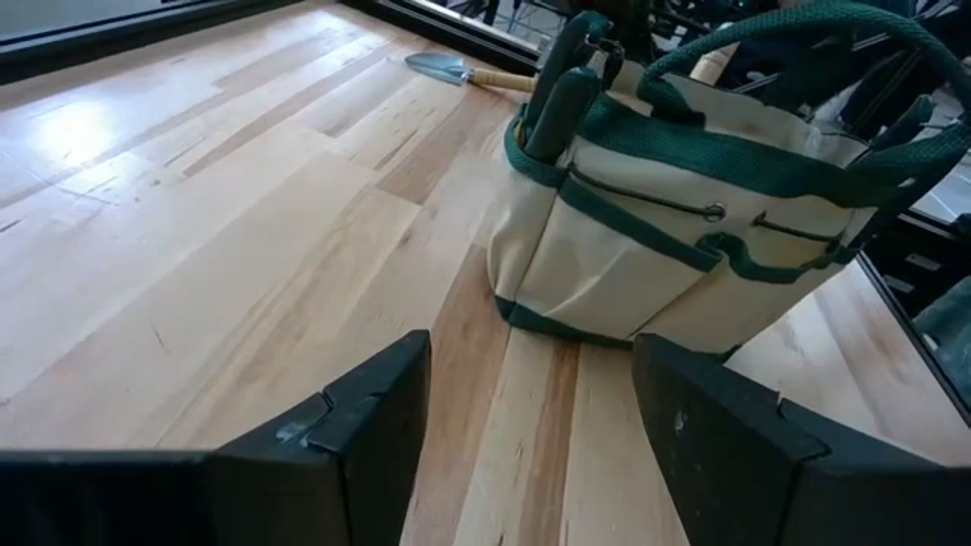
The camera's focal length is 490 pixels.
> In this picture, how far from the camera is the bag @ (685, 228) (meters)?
0.234 m
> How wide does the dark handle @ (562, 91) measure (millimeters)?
16 mm
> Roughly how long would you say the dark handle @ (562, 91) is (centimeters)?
4.5 cm
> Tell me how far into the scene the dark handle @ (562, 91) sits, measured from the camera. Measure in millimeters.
209 mm
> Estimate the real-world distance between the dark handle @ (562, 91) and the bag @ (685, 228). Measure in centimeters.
8.7 cm
